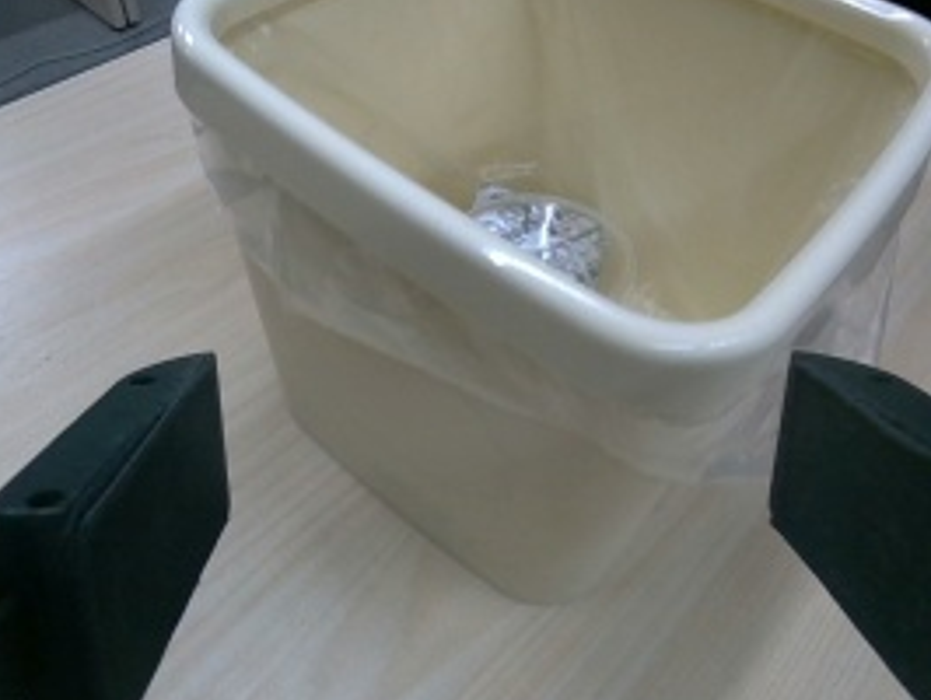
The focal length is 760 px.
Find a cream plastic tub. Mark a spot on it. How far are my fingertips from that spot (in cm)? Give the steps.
Where the fingertips would meet: at (509, 397), depth ≈ 11.4 cm
Cream plastic tub: at (719, 96), depth ≈ 25.1 cm
Forward = object depth − fingertip depth = 25.1 − 11.4 = 13.7 cm
Right of the fingertips ≈ 8.1 cm
Down from the fingertips ≈ -9.1 cm
Distance = √(forward² + right² + down²) = √(13.7² + 8.1² + (-9.1)²) = 18.3 cm
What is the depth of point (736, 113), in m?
0.25
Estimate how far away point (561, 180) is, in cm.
31.6
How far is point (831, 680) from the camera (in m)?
0.24
